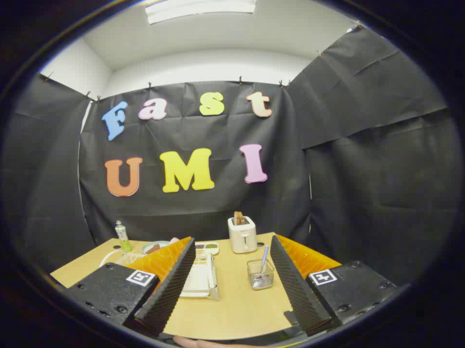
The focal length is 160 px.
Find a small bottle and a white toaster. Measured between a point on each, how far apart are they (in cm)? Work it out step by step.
Small bottle: pixel (121, 237), depth ≈ 61.2 cm
White toaster: pixel (242, 235), depth ≈ 65.5 cm
Difference across the image ≈ 64.7 cm
Depth difference = 65.5 − 61.2 = 4.3 cm
Total distance = √(difference across the image² + depth difference²) = √(64.7² + 4.3²) = 64.8 cm
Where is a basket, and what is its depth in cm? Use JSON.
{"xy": [260, 274], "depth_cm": 36.0}
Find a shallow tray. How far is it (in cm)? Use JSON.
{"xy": [206, 247], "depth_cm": 73.1}
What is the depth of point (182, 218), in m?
0.941
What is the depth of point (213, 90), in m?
1.050
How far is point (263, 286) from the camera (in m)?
0.351
